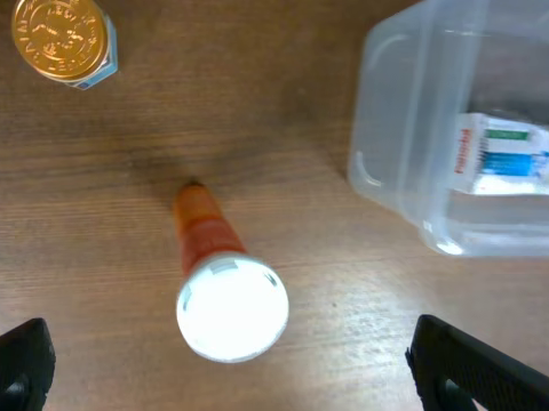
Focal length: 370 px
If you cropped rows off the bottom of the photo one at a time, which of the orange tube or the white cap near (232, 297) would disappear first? the white cap
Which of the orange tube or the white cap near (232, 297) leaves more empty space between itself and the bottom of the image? the orange tube
